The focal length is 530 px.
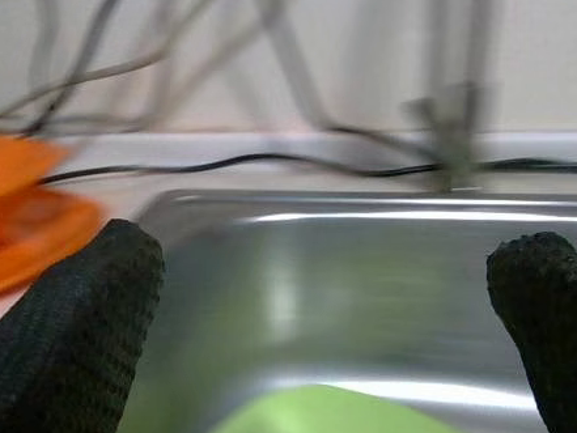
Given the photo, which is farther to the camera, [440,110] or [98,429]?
[440,110]

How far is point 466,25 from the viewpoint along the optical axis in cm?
45.4

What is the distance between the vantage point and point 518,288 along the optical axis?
0.304ft

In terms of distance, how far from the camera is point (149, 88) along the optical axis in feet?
1.68

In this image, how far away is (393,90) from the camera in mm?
484

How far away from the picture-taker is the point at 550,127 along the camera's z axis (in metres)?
0.48

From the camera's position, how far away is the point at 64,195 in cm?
43.3

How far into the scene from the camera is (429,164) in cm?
47.8

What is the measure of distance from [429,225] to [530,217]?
0.251 ft

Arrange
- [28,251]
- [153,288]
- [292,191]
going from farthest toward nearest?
[292,191]
[28,251]
[153,288]

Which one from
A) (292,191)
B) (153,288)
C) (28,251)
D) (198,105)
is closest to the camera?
(153,288)

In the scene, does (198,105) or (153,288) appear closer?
(153,288)

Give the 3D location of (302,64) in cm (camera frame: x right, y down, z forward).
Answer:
(1.3, -14.1, 48.6)

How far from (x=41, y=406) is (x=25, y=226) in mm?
375

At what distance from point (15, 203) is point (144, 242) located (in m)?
0.29

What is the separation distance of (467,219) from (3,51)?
46.7cm

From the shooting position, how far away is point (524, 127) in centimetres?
48.0

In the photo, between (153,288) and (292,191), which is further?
(292,191)

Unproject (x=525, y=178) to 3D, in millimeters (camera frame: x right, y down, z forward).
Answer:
(210, -34, 462)

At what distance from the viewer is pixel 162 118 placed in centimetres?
52.3

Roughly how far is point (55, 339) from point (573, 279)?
0.239 feet

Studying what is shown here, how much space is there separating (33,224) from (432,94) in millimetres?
356

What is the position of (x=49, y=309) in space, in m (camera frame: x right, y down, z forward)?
(-0.031, 0.012, 0.069)
